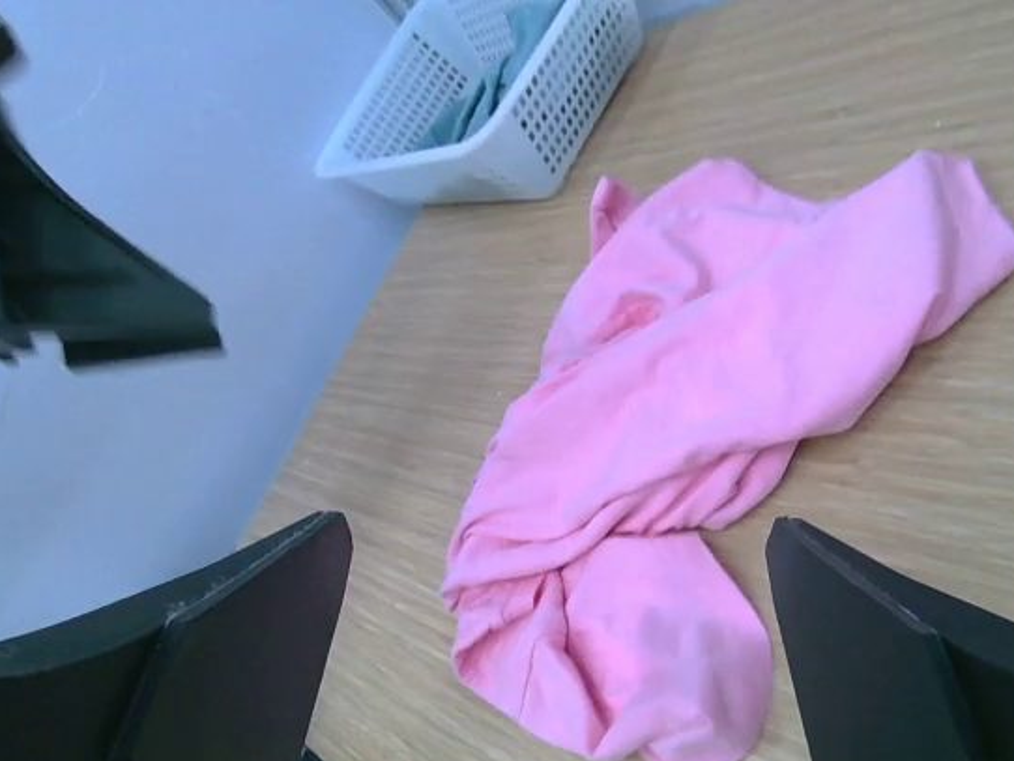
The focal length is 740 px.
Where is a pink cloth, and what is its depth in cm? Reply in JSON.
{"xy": [739, 316], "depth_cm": 39.9}
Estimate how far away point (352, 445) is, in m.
0.671
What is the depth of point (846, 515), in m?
0.359
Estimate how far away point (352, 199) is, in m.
0.848
